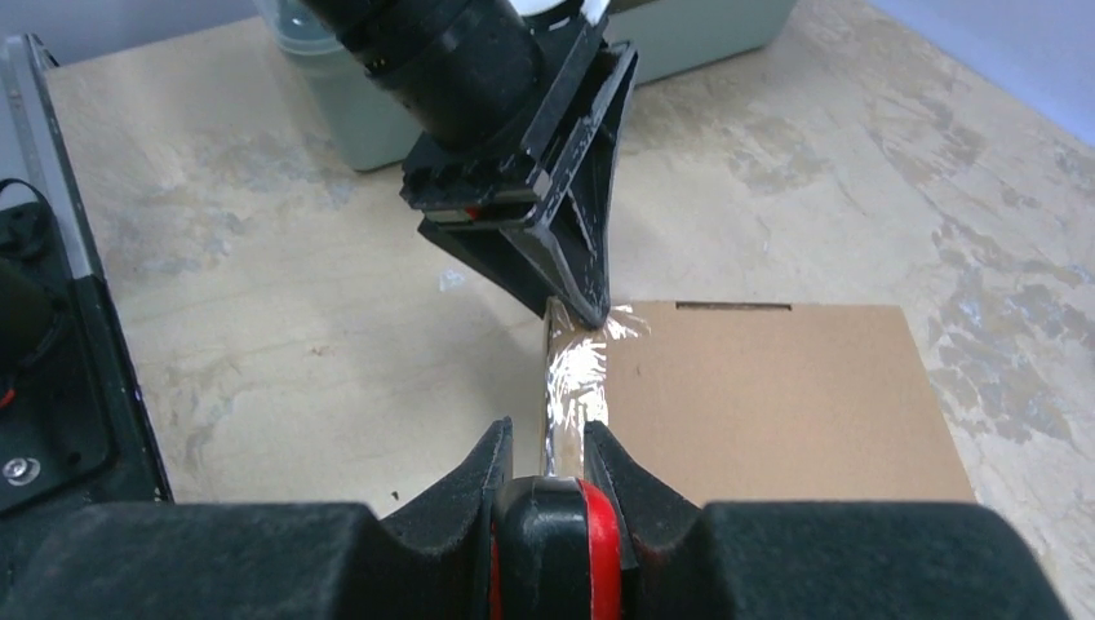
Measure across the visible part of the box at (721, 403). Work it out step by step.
Actual size: about 18.0 cm
Edge pixels: (546, 403), (936, 403)
Apparent size = 936 - 546 = 390 px
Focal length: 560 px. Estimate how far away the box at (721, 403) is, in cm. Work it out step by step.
Distance from the camera = focal length * actual size / apparent size = 560 * 18.0 / 390 = 25.8 cm
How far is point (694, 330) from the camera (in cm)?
26.8
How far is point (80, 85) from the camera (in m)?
0.427
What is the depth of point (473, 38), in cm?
18.8
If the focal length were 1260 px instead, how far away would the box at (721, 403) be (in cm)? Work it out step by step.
Distance from the camera = focal length * actual size / apparent size = 1260 * 18.0 / 390 = 58.2 cm
